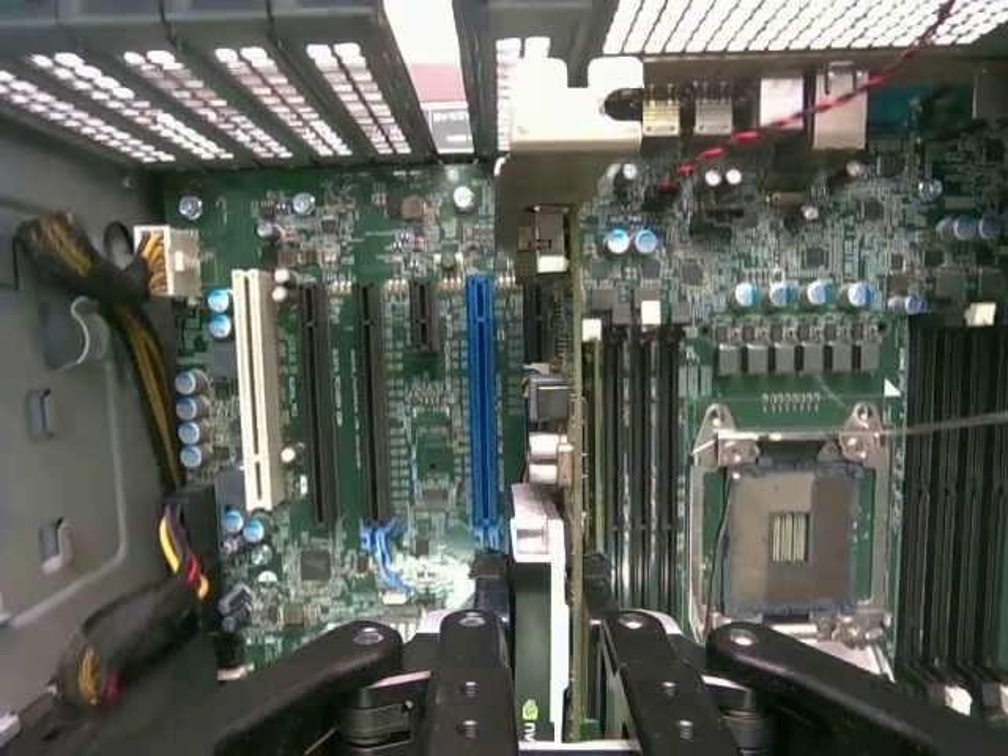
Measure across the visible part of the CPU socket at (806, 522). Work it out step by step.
Actual size: about 7.7 cm
Opposite edges: (689, 522), (889, 522)
Apparent size = 889 - 689 = 200 px
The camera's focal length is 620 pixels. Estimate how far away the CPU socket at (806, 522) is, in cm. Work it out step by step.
Depth = focal length * actual size / apparent size = 620 * 7.7 / 200 = 23.9 cm
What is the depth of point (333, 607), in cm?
24.1
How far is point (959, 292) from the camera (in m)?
0.22
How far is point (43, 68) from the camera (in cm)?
13.6
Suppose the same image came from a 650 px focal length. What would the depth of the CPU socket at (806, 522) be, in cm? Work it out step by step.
Depth = focal length * actual size / apparent size = 650 * 7.7 / 200 = 25.0 cm
